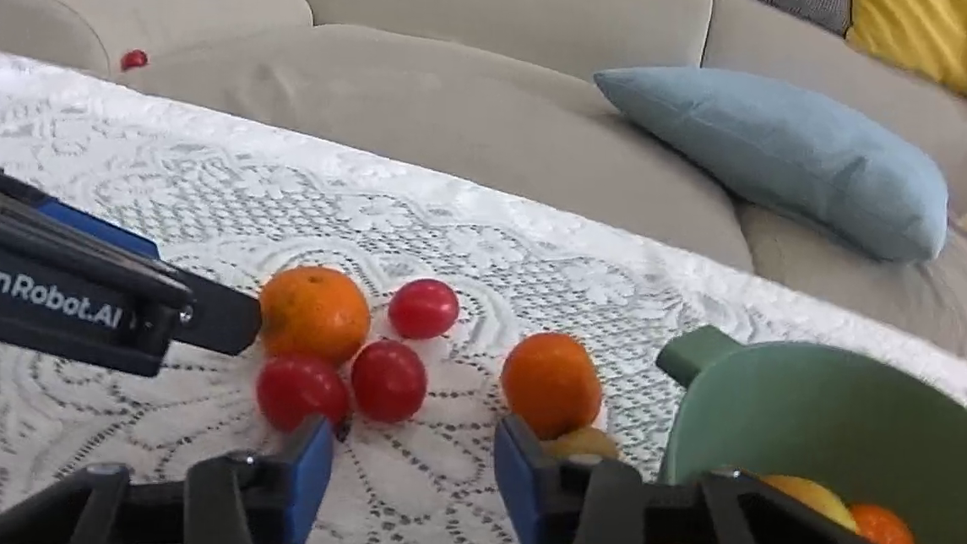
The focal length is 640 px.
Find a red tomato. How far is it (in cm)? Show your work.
Position in the image: (388, 372)
Opposite edges: (388, 340), (388, 421)
Size in the image = 421 − 340 = 81 px
True size ≈ 3.2 cm
Distance = focal length × true size / size in the image = 640 × 3.2 / 81 = 25.3 cm
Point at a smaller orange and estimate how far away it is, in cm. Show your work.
Position in the image: (551, 387)
Opposite edges: (508, 401), (594, 367)
Size in the image = √((594 − 508)² + (401 − 367)²) = 92 px
True size ≈ 3.6 cm
Distance = focal length × true size / size in the image = 640 × 3.6 / 92 = 25.0 cm
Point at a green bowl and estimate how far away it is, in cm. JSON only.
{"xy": [843, 421], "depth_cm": 19.5}
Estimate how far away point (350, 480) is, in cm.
21.7
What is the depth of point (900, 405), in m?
0.188
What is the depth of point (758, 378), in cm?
18.5
